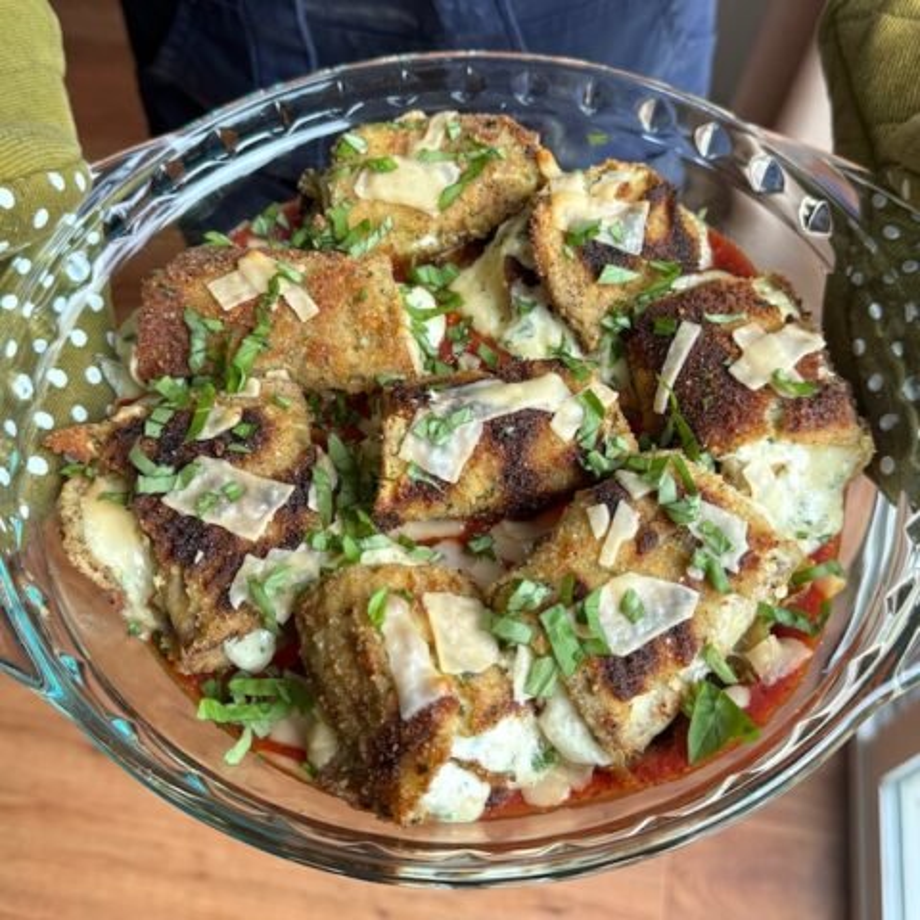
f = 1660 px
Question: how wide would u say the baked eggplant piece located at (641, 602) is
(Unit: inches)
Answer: About 2.2 in.

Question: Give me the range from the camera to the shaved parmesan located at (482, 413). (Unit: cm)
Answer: The camera is 45.7 cm from the shaved parmesan located at (482, 413).

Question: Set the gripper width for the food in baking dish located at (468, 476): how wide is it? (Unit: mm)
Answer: roughly 220 mm

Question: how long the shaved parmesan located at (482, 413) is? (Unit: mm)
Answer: 49 mm end to end.

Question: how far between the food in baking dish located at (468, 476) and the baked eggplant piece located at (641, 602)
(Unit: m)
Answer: Roughly 0.061 m.

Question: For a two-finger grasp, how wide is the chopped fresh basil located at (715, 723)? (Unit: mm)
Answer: Close to 18 mm.

